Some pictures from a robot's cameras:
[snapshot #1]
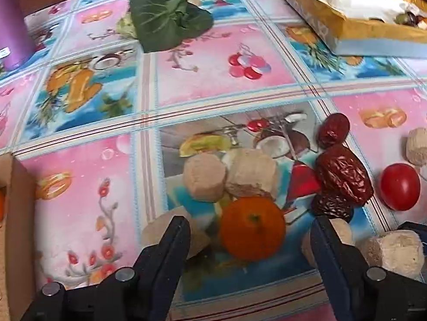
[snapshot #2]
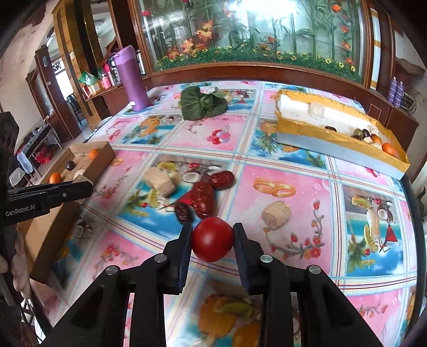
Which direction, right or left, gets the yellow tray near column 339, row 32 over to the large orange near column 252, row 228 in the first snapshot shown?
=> left
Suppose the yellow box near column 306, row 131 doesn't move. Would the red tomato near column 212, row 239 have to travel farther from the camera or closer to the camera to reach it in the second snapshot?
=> farther
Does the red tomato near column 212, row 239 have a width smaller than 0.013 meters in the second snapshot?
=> no
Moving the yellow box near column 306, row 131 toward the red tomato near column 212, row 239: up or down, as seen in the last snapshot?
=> down
